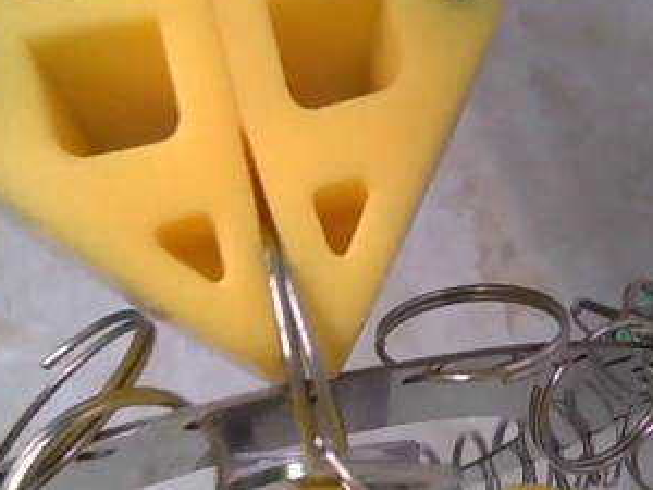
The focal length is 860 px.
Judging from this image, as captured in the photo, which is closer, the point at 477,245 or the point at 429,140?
the point at 429,140

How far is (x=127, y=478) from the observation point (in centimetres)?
12.5

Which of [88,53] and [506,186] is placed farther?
[506,186]

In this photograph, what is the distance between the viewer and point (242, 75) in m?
0.07

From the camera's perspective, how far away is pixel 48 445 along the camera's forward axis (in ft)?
0.39

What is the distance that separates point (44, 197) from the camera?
0.07m

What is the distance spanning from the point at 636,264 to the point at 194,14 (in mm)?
340

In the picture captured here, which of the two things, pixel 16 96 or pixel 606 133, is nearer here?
pixel 16 96

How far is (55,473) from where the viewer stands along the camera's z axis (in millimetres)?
121

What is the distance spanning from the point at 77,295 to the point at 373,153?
310 millimetres

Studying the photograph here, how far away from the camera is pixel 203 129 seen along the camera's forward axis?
0.07 metres

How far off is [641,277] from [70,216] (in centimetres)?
34.1

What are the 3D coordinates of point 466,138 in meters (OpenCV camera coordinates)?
(0.068, -0.051, 0.405)

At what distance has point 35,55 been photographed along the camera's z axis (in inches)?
2.83

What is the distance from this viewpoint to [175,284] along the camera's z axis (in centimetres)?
7.4

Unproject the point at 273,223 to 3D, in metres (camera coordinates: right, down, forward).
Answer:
(-0.005, -0.002, 0.077)

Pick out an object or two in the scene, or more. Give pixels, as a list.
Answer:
- keys (606, 403)
- keyring (445, 375)
